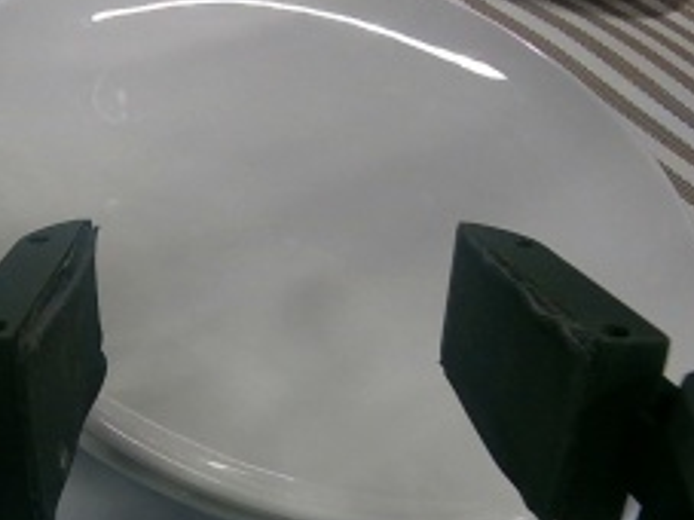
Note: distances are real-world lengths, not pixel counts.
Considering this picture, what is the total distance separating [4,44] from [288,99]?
87 millimetres

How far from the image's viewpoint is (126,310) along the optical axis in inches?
5.79

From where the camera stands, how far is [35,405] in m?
0.069

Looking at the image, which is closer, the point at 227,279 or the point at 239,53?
the point at 227,279

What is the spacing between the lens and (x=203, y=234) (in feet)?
0.554

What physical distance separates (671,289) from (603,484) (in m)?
0.116

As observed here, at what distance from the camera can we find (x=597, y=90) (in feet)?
0.924

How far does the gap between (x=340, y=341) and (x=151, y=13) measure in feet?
0.403

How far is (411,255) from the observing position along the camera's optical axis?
188 mm

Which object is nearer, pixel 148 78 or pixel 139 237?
pixel 139 237

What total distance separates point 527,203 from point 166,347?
122mm

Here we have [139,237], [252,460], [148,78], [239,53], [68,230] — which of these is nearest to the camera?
[68,230]

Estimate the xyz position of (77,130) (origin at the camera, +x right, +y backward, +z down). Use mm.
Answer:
(-74, -174, -36)

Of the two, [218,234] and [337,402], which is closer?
[337,402]

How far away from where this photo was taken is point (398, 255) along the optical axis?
0.613ft

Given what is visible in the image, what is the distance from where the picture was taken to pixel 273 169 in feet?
0.632

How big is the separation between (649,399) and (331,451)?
76 millimetres

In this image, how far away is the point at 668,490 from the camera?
7.5cm

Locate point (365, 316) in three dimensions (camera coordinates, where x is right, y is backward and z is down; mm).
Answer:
(4, -169, 14)

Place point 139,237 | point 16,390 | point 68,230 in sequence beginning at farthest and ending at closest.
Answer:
point 139,237, point 68,230, point 16,390

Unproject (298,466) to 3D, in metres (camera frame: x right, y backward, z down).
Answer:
(-0.010, -0.137, 0.043)

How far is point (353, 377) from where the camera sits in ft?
0.512
